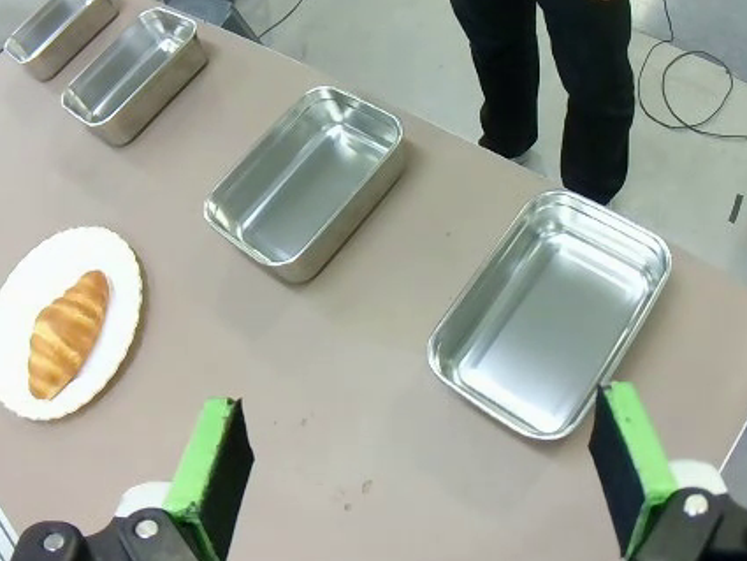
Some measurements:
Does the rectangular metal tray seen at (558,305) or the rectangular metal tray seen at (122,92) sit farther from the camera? the rectangular metal tray seen at (122,92)
